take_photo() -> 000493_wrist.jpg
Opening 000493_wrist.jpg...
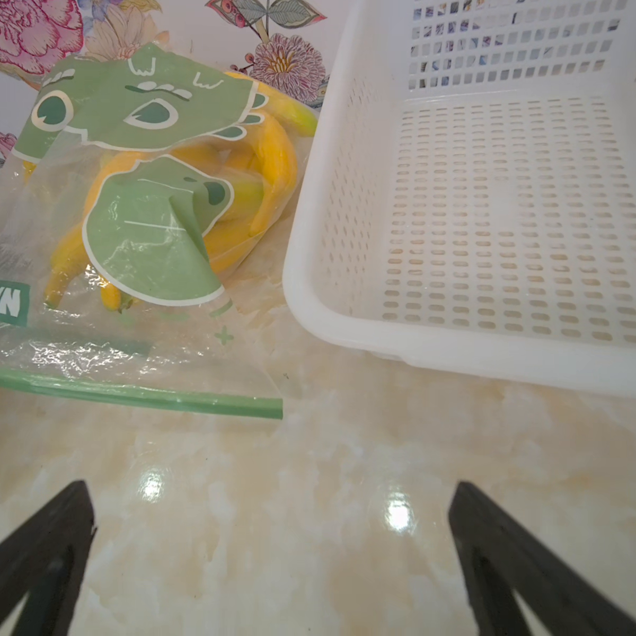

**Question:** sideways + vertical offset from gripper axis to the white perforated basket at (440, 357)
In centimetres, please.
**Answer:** 6.8 centimeters right / 0.3 centimeters up

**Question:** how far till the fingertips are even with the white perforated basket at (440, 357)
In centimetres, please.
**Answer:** Around 6.2 centimeters

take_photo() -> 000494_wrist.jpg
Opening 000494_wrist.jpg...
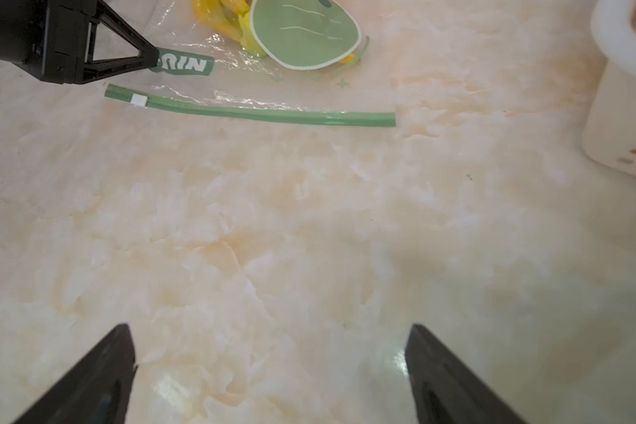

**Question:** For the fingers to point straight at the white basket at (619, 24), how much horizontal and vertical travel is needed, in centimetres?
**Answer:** 16.5 centimeters right / 7.9 centimeters up

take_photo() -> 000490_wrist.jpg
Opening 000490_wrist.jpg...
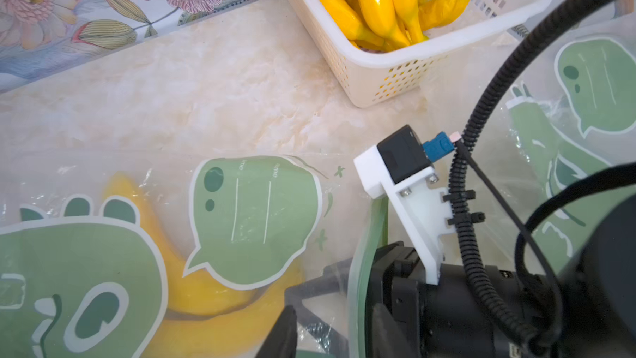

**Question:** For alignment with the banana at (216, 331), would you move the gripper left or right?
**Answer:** Left

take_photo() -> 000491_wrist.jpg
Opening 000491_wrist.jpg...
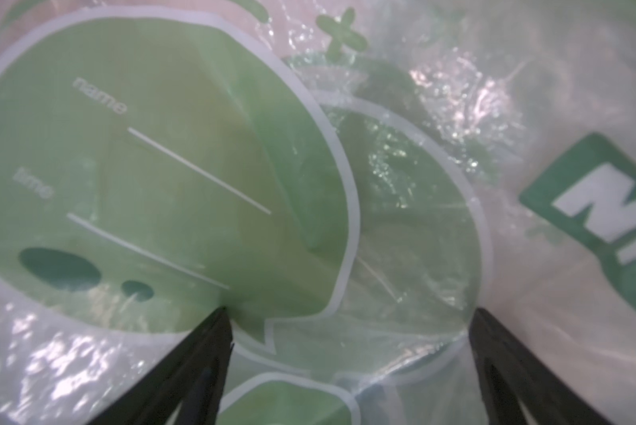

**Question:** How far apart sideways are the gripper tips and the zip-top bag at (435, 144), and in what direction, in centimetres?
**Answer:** 2.7 centimeters right

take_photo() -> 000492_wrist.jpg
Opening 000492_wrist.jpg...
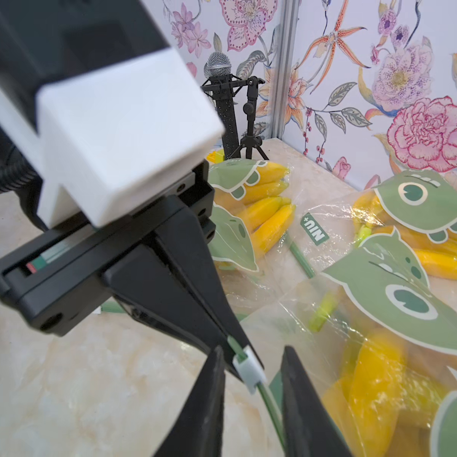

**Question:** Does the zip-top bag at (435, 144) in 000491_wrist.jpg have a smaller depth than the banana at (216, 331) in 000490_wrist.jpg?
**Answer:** Yes

